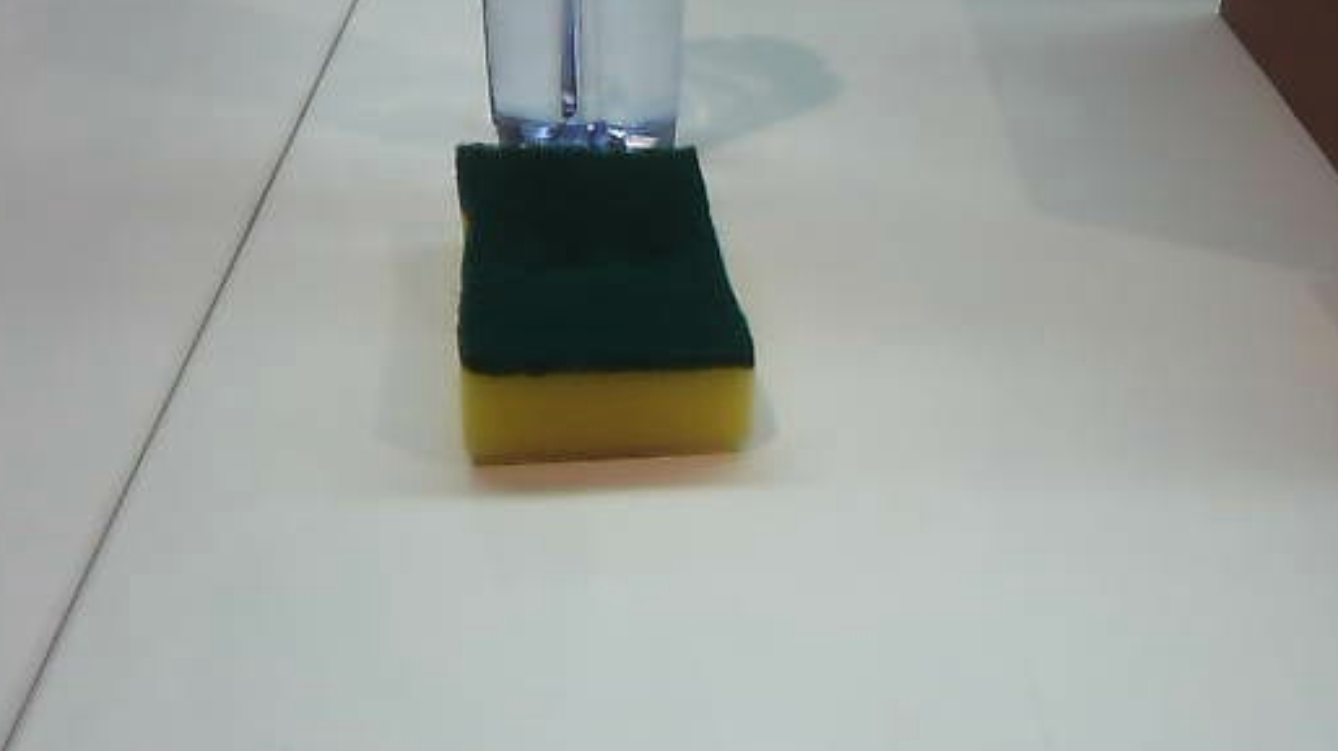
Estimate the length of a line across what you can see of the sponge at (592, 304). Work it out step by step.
Real size ≈ 6.8 cm
Endpoints: (461, 304), (736, 304)
Size in pixels = 736 − 461 = 275 px
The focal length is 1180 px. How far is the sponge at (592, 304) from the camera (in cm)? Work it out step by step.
Distance from the camera = focal length × real size ÷ size in pixels = 1180 × 6.8 ÷ 275 = 29.2 cm
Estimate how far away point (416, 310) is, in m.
0.33
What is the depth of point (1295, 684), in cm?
26.1
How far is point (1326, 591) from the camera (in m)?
0.28
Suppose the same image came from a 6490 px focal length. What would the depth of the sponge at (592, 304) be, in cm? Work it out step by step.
Distance from the camera = focal length × real size ÷ size in pixels = 6490 × 6.8 ÷ 275 = 160.5 cm
